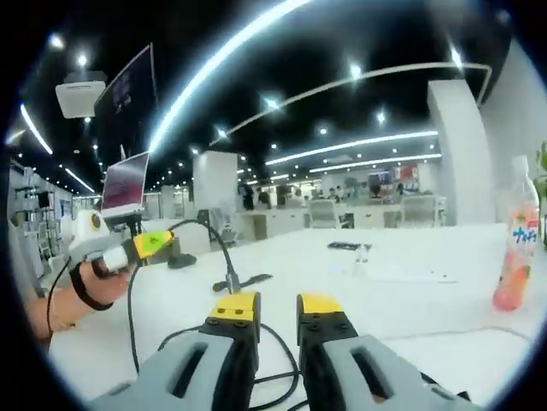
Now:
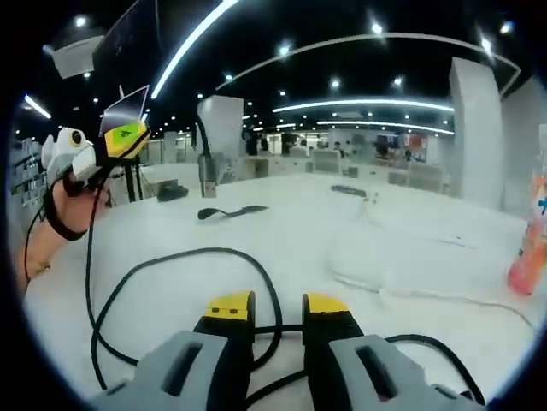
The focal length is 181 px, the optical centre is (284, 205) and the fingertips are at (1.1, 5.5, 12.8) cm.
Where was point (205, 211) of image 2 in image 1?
[219, 284]
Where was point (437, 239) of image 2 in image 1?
[425, 280]
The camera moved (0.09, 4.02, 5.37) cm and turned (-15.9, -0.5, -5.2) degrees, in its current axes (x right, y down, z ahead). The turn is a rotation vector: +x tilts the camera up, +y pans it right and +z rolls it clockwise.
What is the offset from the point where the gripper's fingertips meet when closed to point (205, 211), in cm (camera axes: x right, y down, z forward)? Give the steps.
In image 1: (219, 284)
Lens distortion: too large to triangulate
Depth: about 29.0 cm
Right of the camera: about -13.6 cm
Down from the camera: about 0.9 cm
Offset = (right, down, depth) - fingertips = (-13.6, 0.9, 29.0) - (1.1, 5.5, 12.8) = (-14.7, -4.6, 16.2) cm
Between the fingers? no
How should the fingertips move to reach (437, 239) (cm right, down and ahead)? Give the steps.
In image 1: (425, 280)
Lens distortion: too large to triangulate
Depth: about 21.5 cm
Right of the camera: about 25.2 cm
Down from the camera: about 5.5 cm
Offset = (right, down, depth) - fingertips = (25.2, 5.5, 21.5) - (1.1, 5.5, 12.8) = (24.1, 0.0, 8.7) cm
Between the fingers? no
